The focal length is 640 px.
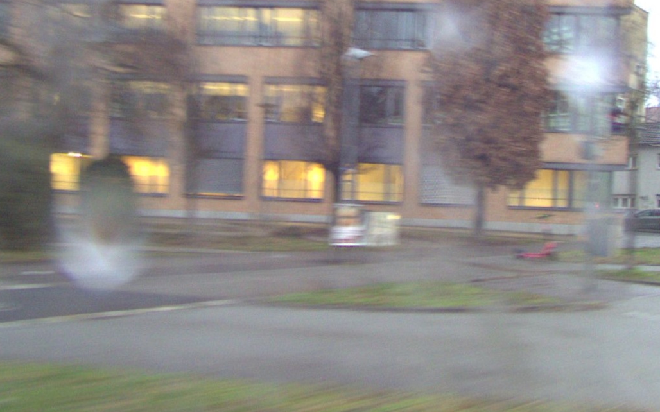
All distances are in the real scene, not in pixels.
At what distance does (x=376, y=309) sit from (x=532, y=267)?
762 cm

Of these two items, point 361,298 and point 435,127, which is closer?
point 361,298

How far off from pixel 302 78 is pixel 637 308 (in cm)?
1188

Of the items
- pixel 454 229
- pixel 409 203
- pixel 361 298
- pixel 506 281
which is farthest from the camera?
pixel 409 203

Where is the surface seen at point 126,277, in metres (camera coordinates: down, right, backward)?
(1.08, -3.17, -9.83)

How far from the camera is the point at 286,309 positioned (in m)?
8.01

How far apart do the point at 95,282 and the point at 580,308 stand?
6.93 metres

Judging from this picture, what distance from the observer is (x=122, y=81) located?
1595 centimetres

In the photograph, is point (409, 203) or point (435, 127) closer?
point (435, 127)

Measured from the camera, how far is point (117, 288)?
29.1 feet

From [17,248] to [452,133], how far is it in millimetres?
14071

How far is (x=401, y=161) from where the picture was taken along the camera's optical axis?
30.1m

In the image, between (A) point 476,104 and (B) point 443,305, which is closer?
(B) point 443,305

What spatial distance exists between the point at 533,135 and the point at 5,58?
617 inches

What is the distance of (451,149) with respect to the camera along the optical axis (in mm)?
21632

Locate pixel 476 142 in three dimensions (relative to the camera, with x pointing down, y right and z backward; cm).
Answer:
(-198, 475, -2093)

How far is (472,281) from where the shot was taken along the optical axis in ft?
35.4

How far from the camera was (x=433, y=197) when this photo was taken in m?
30.0

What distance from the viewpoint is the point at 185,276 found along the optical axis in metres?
10.2

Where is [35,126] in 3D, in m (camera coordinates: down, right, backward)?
(-2.23, -8.55, -18.28)

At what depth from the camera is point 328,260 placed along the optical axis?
1341 cm

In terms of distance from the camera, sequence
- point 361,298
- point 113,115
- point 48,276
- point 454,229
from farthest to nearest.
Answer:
point 454,229 > point 113,115 > point 48,276 > point 361,298

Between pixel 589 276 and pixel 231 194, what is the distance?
20897 millimetres
